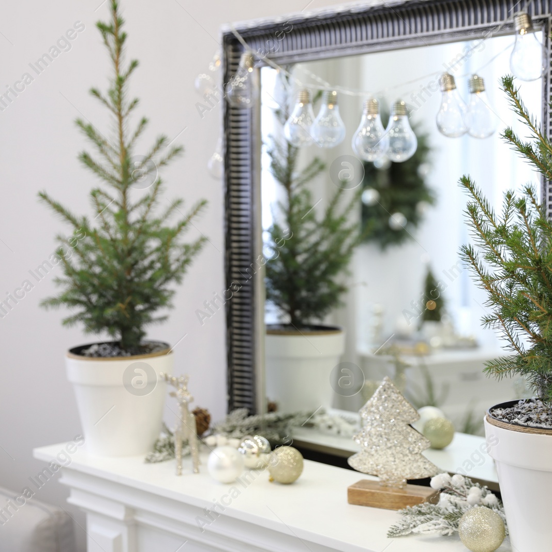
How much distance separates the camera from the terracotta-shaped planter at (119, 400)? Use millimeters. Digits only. 1830
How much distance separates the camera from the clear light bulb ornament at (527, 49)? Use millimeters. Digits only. 1560
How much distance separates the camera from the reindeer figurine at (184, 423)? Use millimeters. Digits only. 1802
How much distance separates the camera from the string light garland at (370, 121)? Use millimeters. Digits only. 1732
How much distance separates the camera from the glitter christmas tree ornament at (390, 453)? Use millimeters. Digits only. 1603
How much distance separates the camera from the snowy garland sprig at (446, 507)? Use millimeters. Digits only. 1528
